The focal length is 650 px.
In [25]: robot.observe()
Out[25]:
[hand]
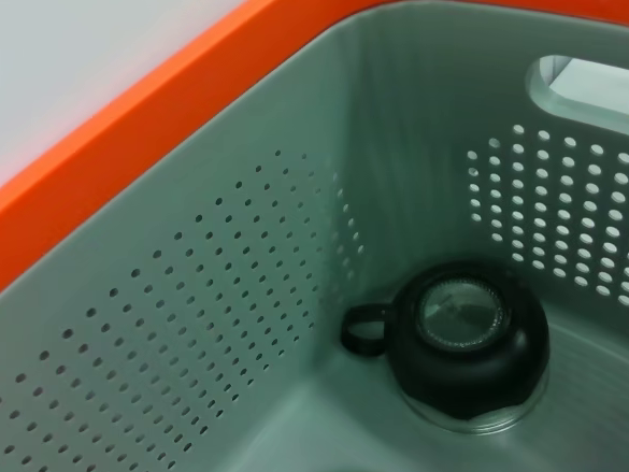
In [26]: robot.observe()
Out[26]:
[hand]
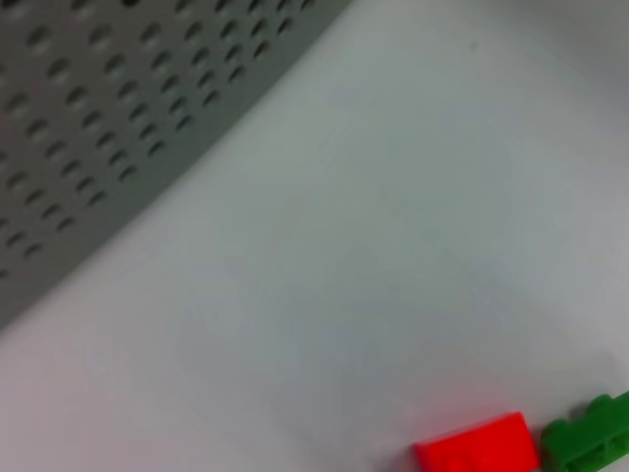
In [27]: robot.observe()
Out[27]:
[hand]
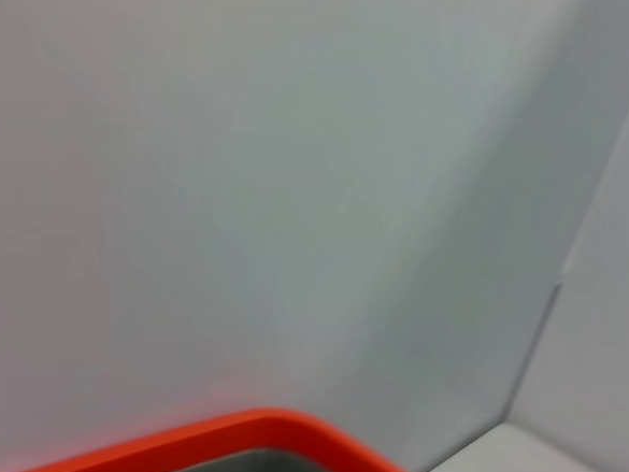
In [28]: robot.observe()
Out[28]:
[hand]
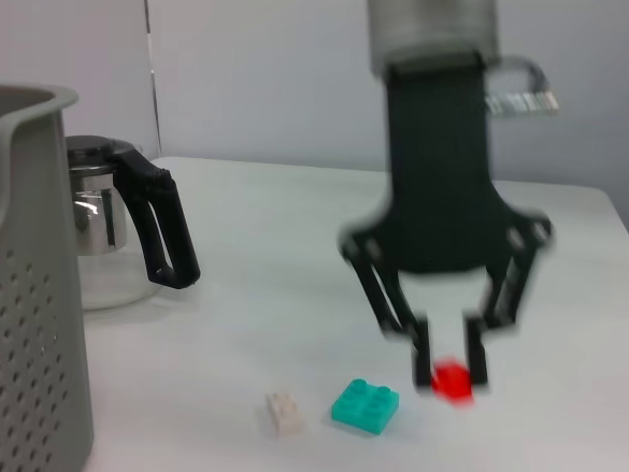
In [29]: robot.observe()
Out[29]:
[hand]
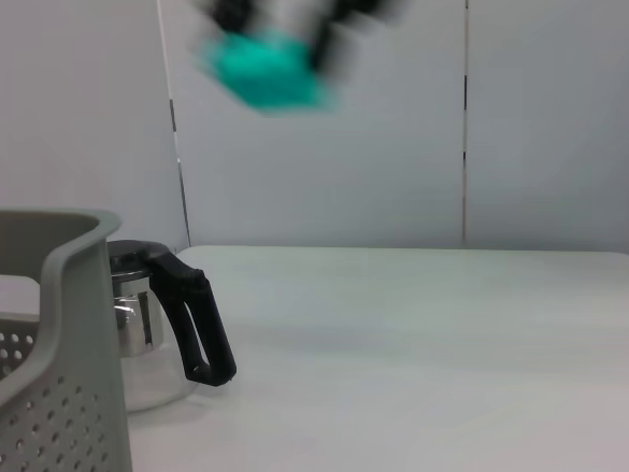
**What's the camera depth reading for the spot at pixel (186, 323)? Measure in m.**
approx. 0.49 m

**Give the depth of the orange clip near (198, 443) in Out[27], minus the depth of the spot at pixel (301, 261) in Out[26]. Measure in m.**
0.18 m

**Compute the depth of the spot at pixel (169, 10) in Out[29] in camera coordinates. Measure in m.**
approx. 0.83 m

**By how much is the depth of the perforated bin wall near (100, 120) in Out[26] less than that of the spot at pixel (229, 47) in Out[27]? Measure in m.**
0.17 m

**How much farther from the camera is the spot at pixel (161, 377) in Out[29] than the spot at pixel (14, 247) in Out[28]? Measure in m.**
0.28 m

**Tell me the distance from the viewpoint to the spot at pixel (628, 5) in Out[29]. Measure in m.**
approx. 0.72 m

